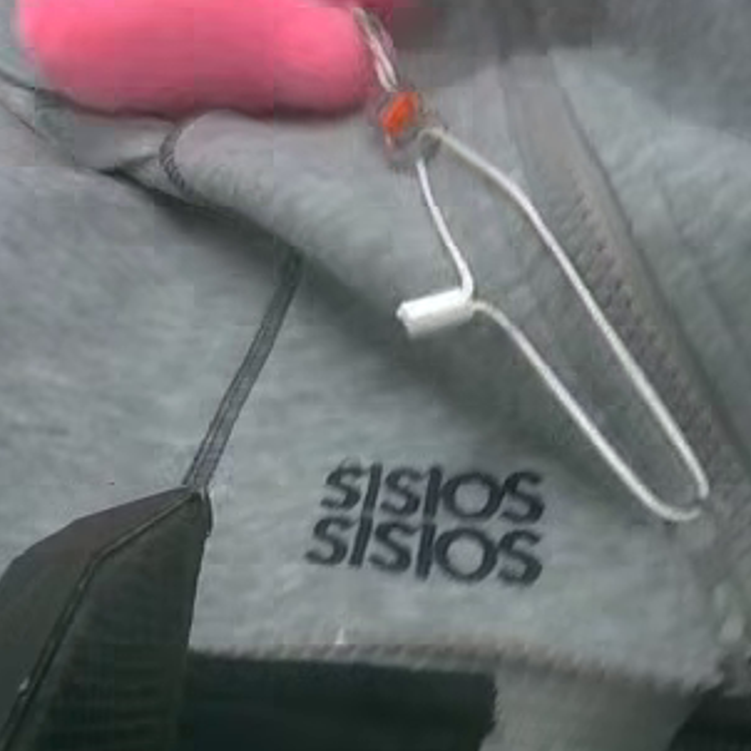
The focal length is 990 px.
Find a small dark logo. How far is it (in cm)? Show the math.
Position in the image: (423, 520)
Endpoints: (321, 517), (537, 529)
Size in the image = √((537 − 321)² + (529 − 517)²) = 216 px
Actual size ≈ 3.4 cm
Distance from the camera = focal length × actual size ÷ size in the image = 990 × 3.4 ÷ 216 = 15.6 cm
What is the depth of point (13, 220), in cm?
18.4
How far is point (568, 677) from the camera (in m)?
0.124
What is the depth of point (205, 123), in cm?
20.4
